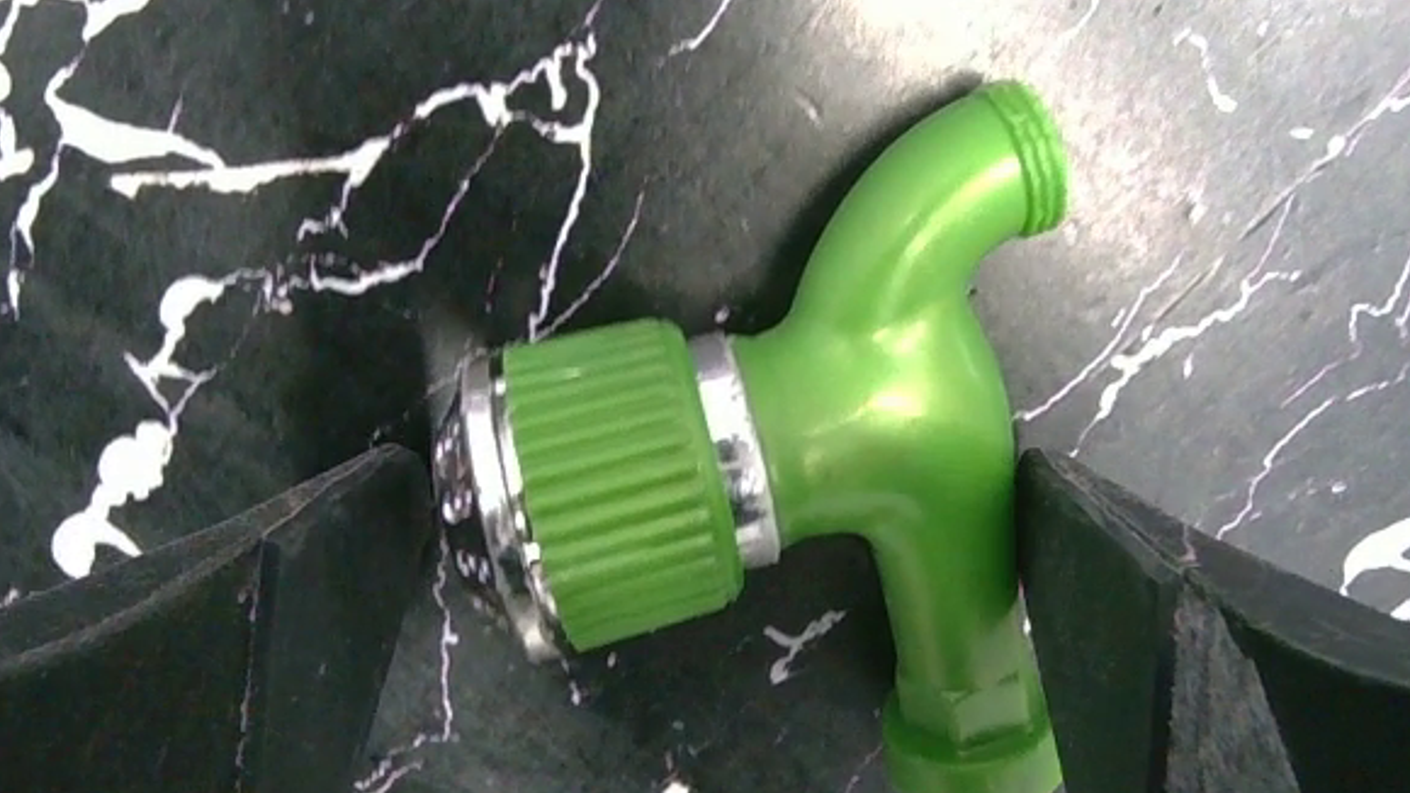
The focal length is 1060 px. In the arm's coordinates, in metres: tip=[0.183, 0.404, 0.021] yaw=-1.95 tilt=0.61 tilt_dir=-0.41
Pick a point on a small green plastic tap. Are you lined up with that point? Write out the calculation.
Small green plastic tap: pixel (711, 448)
Spot straight below the gripper: (712, 473)
Error right in the image: about 0.001 m
Error up in the image: about 0.013 m
Image right, in the arm's axes = (cos(yaw), sin(yaw)) = (cos(-1.95), sin(-1.95)) = (-0.370, -0.929)
Image up, in the arm's axes = (-sin(yaw), cos(yaw)) = (0.929, -0.370)
Move = error right * image right + error up * image up = 0.001 * (-0.370, -0.929) + 0.013 * (0.929, -0.370) = (0.012, -0.006) m
New position = tip + move = (0.183, 0.404) + (0.012, -0.006) = (0.195, 0.398) m
Length of the move = sqrt(0.012^2 + (-0.006)^2) = 0.013 m
Lined up (within 0.02 m)? 0.013 < 0.02, so yes
